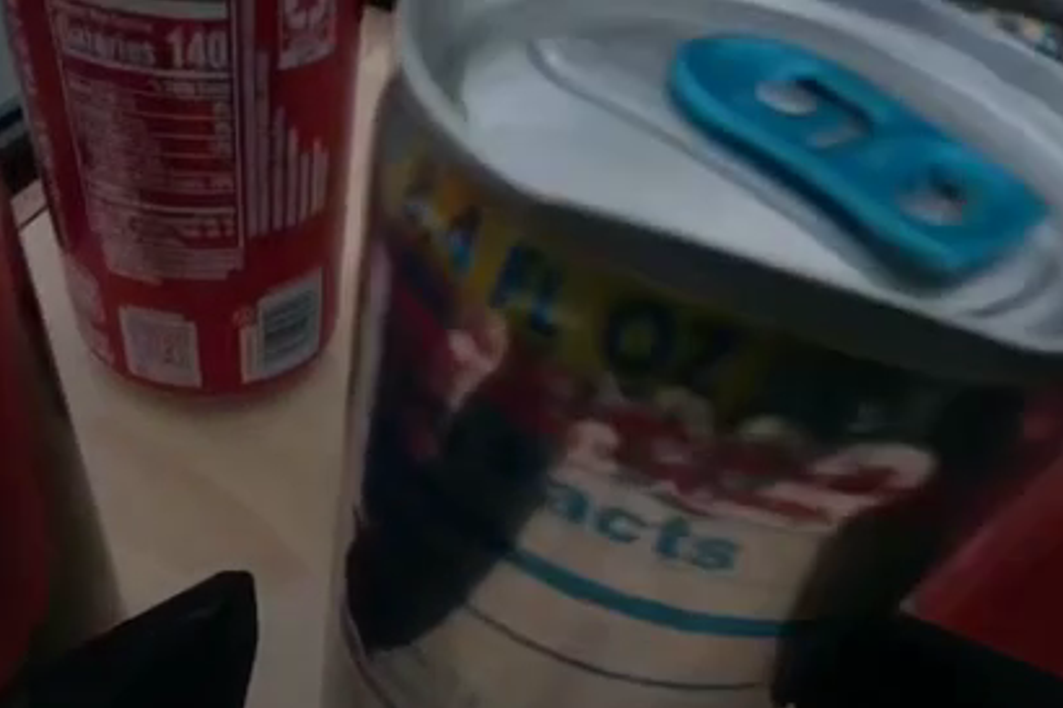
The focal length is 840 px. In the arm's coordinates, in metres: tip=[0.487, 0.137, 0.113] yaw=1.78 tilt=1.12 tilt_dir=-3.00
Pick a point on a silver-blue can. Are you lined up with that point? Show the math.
Silver-blue can: at (872, 208)
Where the gripper would land if lowered straight down: (527, 618)
Offset right in the image ≈ 0.009 m
Offset up in the image ≈ -0.010 m (measured parallel to the ground, though from here the point appears above the landing spot)
Image right, in the arm's axes = (cos(yaw), sin(yaw)) = (cos(1.78), sin(1.78)) = (-0.208, 0.978)
Image up, in the arm's axes = (-sin(yaw), cos(yaw)) = (-0.978, -0.208)
Move = offset right · image right + offset up · image up = 0.009 · (-0.208, 0.978) + (-0.010) · (-0.978, -0.208) = (0.008, 0.011) m
New position = tip + move = (0.487, 0.137) + (0.008, 0.011) = (0.495, 0.148) m
Length of the move = √(0.008² + 0.011²) = 0.014 m
Lined up (within 0.02 m)? 0.014 < 0.02, so yes
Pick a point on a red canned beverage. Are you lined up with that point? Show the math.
Red canned beverage: at (187, 89)
Where the gripper would land if lowered straight down: (527, 618)
Offset right in the image ≈ -0.060 m
Offset up in the image ≈ 0.086 m
Image right, in the arm's axes = (cos(yaw), sin(yaw)) = (cos(1.78), sin(1.78)) = (-0.208, 0.978)
Image up, in the arm's axes = (-sin(yaw), cos(yaw)) = (-0.978, -0.208)
Move = offset right · image right + offset up · image up = -0.060 · (-0.208, 0.978) + 0.086 · (-0.978, -0.208) = (-0.072, -0.077) m
New position = tip + move = (0.487, 0.137) + (-0.072, -0.077) = (0.415, 0.060) m
Length of the move = √((-0.072)² + (-0.077)²) = 0.105 m
Lined up (within 0.02 m)? 0.105 ≥ 0.02, so no
